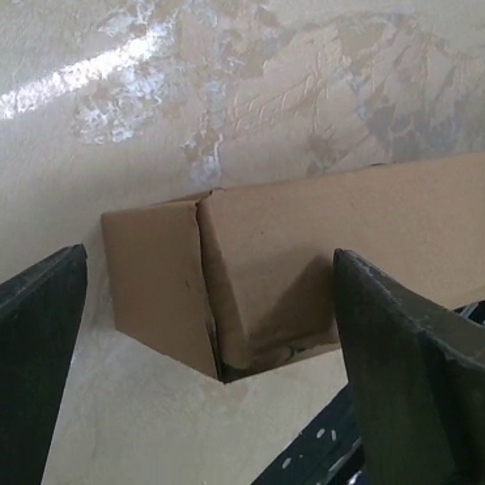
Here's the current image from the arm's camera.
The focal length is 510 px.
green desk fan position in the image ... not in this picture
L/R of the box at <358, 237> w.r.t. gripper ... right
